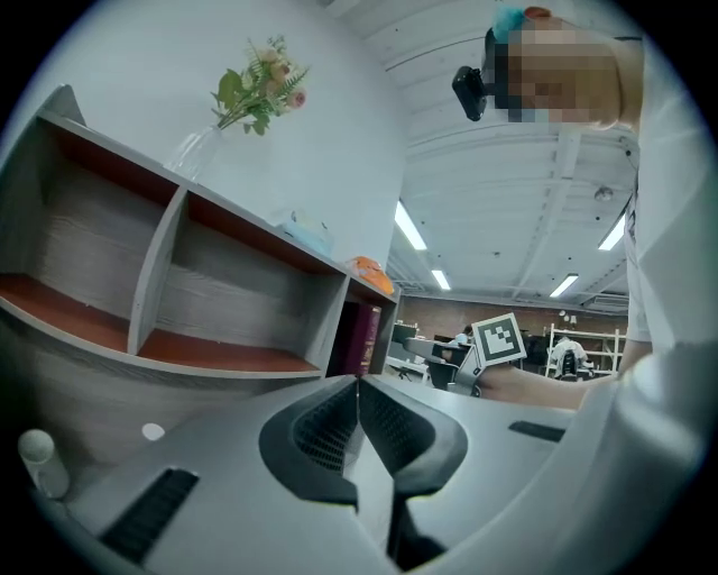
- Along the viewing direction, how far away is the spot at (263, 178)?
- 31.8 cm
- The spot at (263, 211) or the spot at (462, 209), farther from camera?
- The spot at (462, 209)
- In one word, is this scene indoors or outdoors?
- Indoors
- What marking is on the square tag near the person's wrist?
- It has a blocky white pattern on a dark square with a white border.
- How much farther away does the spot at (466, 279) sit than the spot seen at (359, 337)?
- 378.7 cm
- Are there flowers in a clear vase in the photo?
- Yes, a clear vase on top of the shelf unit holds flowers.
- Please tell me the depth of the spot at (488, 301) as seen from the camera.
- 452.0 cm
